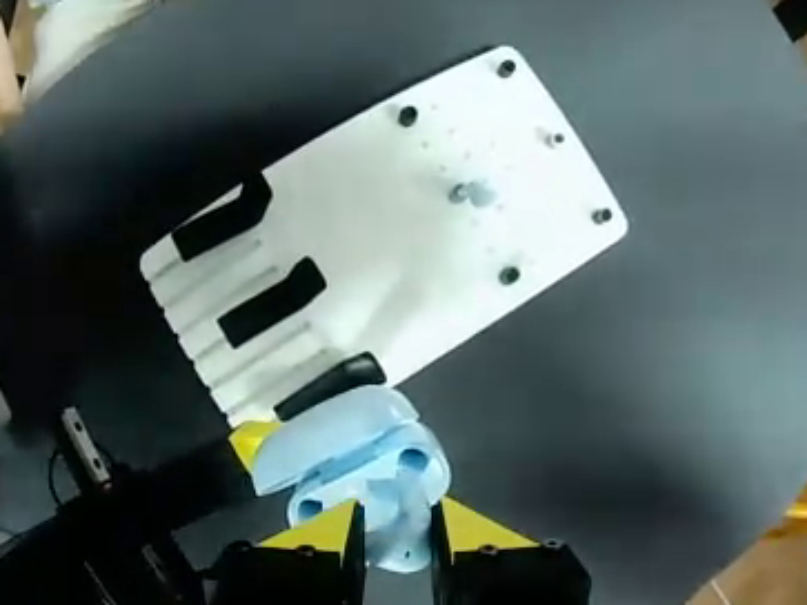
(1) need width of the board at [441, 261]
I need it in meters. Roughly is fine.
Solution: 0.16 meters or so.
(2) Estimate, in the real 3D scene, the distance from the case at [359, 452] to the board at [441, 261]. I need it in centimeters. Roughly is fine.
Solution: Around 19 centimeters.
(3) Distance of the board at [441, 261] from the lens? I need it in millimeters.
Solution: It's roughly 290 millimeters from the lens.
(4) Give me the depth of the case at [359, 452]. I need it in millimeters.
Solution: The case at [359, 452] sits about 125 millimeters away.
